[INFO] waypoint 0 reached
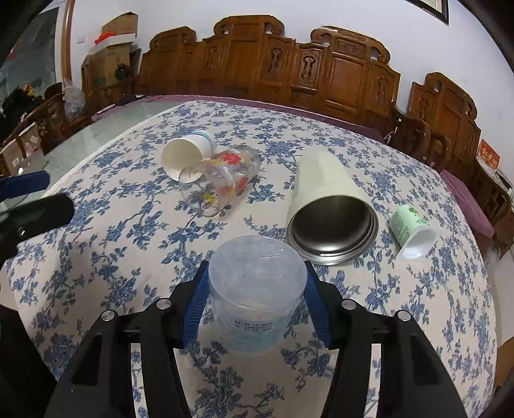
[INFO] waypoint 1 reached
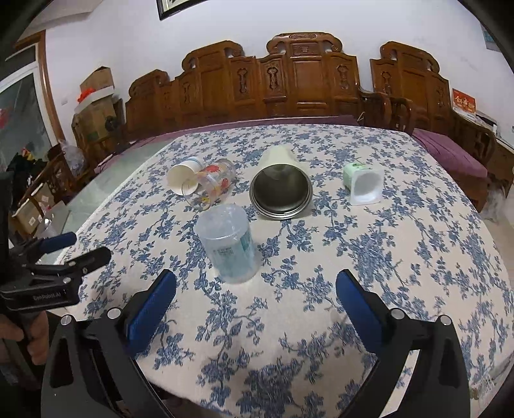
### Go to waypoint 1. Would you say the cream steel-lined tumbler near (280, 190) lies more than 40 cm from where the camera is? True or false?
False.

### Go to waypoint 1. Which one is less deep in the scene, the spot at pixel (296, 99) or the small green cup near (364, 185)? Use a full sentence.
Looking at the spot at pixel (296, 99) and the small green cup near (364, 185), what sits nearer the lens is the small green cup near (364, 185).

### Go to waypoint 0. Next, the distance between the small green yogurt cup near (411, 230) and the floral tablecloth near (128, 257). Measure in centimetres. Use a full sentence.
From the small green yogurt cup near (411, 230) to the floral tablecloth near (128, 257) it is 33.9 cm.

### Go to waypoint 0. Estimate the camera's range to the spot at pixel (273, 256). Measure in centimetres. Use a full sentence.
The camera's distance to the spot at pixel (273, 256) comes out to 10.9 cm.

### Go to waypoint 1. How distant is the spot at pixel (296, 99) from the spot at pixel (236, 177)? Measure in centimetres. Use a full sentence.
distance from the spot at pixel (236, 177) to the spot at pixel (296, 99) is roughly 107.1 cm

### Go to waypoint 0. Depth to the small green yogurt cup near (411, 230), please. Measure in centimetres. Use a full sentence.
By my estimate, the small green yogurt cup near (411, 230) is 19.1 cm from the camera.

